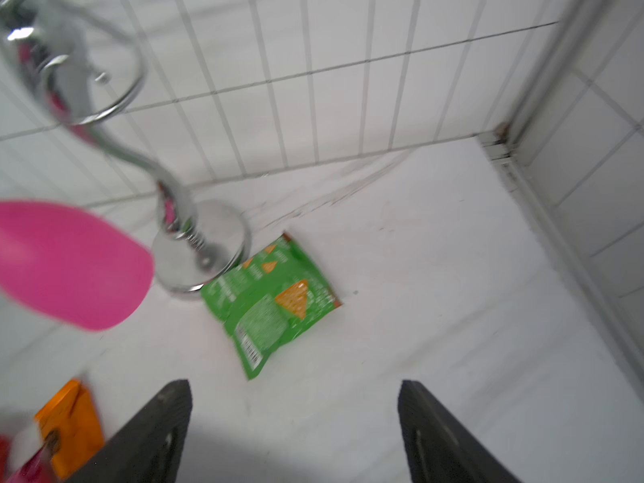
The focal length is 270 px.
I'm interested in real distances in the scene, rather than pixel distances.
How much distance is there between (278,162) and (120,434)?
426mm

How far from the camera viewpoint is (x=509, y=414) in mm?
279

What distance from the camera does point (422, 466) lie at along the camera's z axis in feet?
0.274

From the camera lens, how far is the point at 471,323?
0.323 metres

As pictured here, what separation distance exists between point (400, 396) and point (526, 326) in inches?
11.71

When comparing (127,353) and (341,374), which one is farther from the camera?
(127,353)

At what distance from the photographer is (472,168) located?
453 millimetres

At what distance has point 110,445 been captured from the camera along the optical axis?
0.060 metres

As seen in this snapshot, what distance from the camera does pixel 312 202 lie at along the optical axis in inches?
17.00

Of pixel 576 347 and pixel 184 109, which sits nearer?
pixel 576 347

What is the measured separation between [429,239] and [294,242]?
18.4 centimetres

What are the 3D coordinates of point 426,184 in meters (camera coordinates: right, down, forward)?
(0.159, -0.083, 0.438)

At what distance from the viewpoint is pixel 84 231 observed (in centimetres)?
19.2

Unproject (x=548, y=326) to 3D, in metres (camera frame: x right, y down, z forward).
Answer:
(0.246, 0.086, 0.320)

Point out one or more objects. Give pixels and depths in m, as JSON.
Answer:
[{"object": "green snack packet", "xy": [271, 304], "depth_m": 0.301}, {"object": "orange sachet", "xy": [69, 418], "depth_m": 0.280}]

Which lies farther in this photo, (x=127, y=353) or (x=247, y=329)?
(x=127, y=353)

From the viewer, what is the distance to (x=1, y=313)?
1.193ft

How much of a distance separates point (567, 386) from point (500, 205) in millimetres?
220
